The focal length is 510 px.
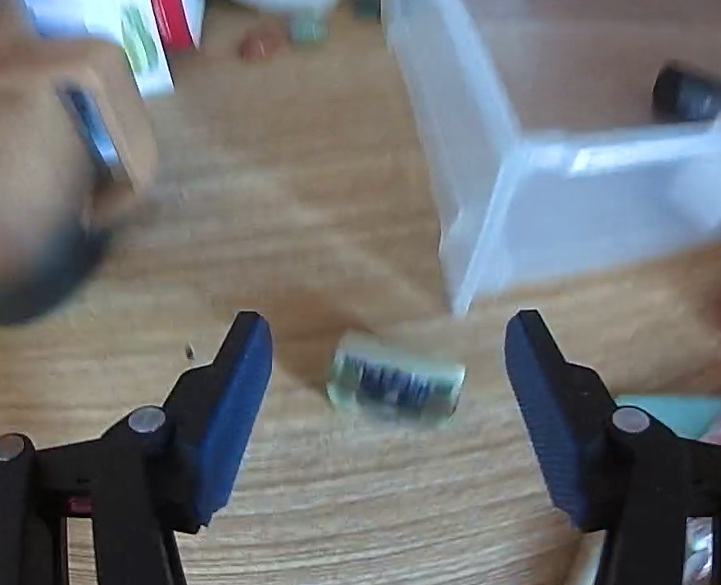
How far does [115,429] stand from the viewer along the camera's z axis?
7.8 centimetres

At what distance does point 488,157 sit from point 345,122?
0.113 metres

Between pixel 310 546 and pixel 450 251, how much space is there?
100 millimetres

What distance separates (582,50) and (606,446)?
21.8cm

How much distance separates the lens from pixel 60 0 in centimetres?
12.4

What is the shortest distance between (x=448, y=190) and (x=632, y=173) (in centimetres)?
6.2

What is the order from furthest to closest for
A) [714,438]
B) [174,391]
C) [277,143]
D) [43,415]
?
[277,143] → [43,415] → [714,438] → [174,391]

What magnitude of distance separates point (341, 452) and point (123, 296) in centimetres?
9.3

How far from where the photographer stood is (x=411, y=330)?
16.0cm

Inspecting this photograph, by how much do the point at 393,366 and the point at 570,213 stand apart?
2.43 inches

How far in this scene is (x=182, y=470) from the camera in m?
0.075

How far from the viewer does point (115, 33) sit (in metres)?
0.173

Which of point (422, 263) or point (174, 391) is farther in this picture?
point (422, 263)

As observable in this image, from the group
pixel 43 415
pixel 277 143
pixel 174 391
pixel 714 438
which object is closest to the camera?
pixel 174 391

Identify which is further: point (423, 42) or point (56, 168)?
point (423, 42)

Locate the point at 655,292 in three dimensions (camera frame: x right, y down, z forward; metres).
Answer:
(0.106, 0.004, 0.160)

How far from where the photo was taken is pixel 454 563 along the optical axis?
0.419ft

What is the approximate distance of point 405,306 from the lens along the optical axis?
16.4 cm

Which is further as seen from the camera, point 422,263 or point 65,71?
point 422,263

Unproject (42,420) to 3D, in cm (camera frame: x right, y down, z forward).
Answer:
(-11.0, 5.0, 14.6)

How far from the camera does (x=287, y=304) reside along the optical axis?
0.542ft

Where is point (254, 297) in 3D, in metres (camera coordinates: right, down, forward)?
(-0.035, 0.002, 0.166)

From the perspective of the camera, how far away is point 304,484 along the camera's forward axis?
0.458 feet
